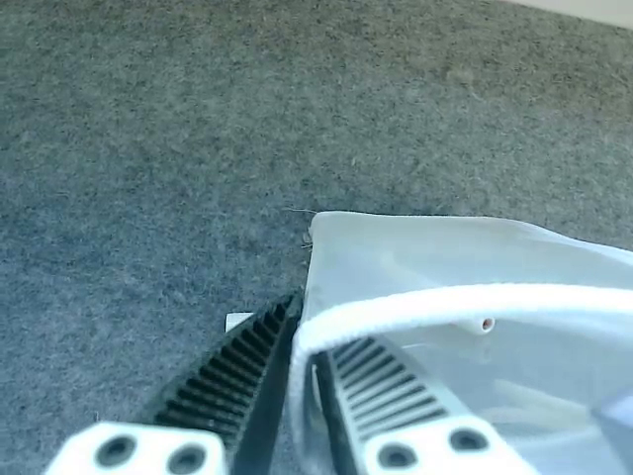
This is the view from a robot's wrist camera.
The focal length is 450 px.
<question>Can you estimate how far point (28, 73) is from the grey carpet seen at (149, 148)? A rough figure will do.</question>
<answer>I'd say 90mm.</answer>
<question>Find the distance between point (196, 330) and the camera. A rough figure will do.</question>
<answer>I'd say 245mm.</answer>
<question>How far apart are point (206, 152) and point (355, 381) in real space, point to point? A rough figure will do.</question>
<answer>Just about 211mm.</answer>
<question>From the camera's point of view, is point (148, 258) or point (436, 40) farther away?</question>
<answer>I think point (436, 40).</answer>
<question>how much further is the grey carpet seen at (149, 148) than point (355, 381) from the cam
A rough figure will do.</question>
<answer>It's 174mm deeper.</answer>
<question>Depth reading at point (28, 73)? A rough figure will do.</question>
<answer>That's 275mm.</answer>
